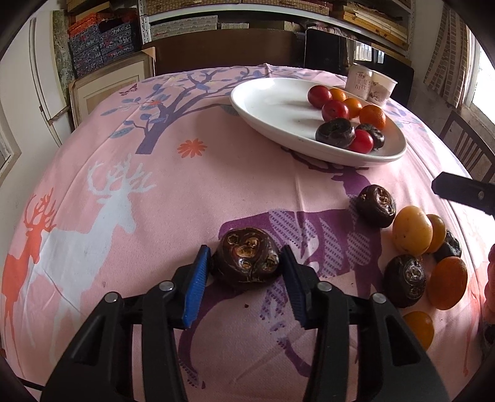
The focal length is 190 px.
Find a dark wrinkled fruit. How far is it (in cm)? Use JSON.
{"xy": [375, 204], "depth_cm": 13.1}
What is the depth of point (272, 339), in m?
0.092
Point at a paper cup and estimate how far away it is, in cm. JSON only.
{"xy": [382, 84], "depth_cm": 30.1}
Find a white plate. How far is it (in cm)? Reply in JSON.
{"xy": [275, 106], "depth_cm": 25.9}
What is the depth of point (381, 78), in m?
0.292
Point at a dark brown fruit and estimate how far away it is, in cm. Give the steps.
Pixel: (246, 254)
Edges: (213, 260), (278, 256)
Apparent size = √((278 − 213)² + (260 − 256)²) = 65 px
Real size ≈ 3.9 cm
Distance = focal length × real size / apparent size = 190 × 3.9 / 65 = 11.4 cm
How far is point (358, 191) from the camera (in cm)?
16.4
